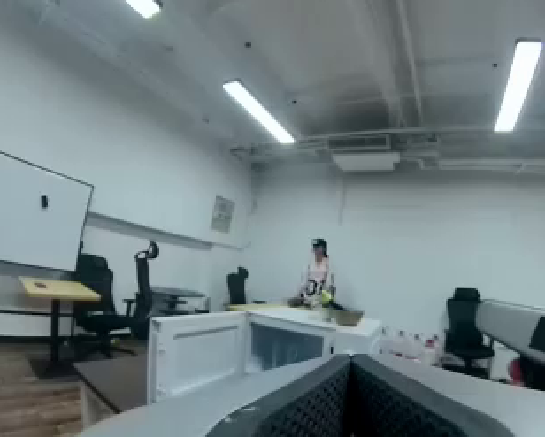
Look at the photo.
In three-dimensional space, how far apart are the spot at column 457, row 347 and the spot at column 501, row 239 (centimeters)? about 167.7 centimeters
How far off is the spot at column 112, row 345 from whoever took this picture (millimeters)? about 2789 millimeters
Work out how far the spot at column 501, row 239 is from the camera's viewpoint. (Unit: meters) about 2.849 meters
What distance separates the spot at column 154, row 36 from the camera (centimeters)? about 276.7 centimeters
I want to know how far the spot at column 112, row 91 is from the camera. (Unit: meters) about 3.106 meters
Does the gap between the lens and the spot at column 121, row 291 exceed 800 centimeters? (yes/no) no
